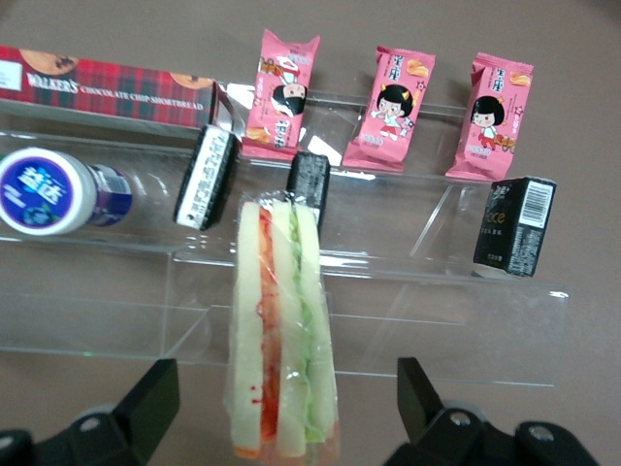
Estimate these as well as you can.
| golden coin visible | Nope |
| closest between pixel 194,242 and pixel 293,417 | Pixel 293,417 |
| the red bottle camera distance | Not in view |
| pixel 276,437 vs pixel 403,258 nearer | Pixel 276,437 |
